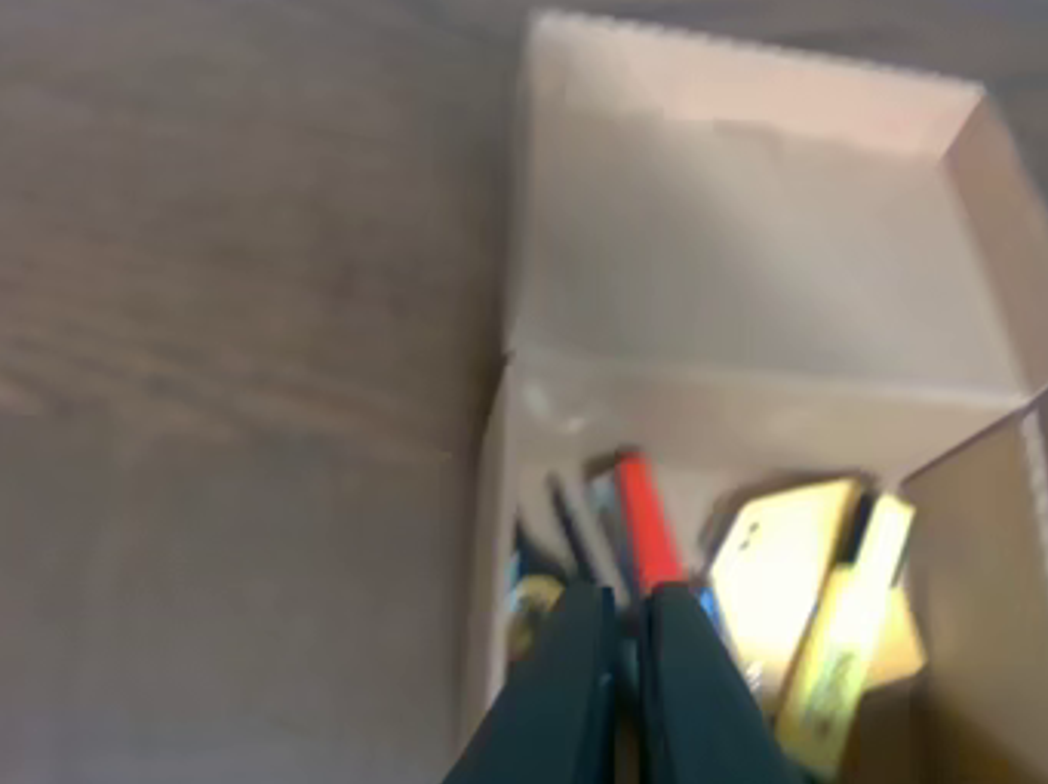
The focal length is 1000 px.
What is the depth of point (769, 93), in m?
0.420
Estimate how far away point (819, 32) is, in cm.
56.1
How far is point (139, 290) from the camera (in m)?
0.407
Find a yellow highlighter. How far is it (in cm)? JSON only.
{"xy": [837, 653], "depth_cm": 37.3}
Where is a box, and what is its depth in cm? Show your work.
Position in the image: (794, 312)
Opposite edges: (495, 398), (1042, 456)
Apparent size = sqrt((1042 - 495)^2 + (456 - 398)^2) = 550 px
Physical size ≈ 19.6 cm
Depth = focal length * physical size / apparent size = 1000 * 19.6 / 550 = 35.6 cm
